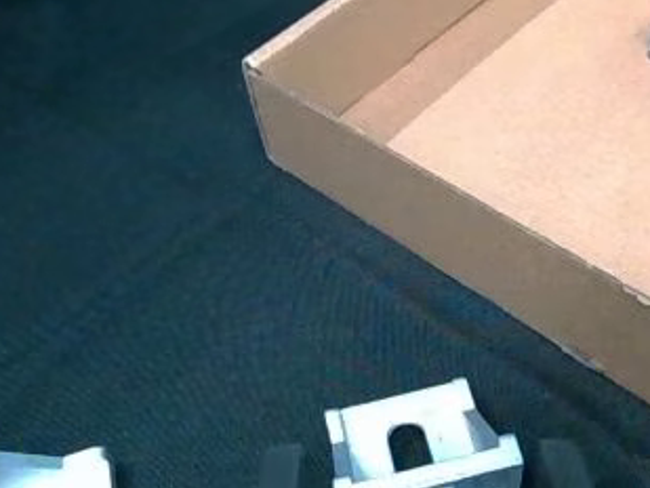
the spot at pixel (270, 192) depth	258 mm.
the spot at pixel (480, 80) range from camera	279 mm.
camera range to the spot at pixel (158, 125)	285 mm.
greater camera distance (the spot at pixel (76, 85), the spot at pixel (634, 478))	The spot at pixel (76, 85).
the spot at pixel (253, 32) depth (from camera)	314 mm.
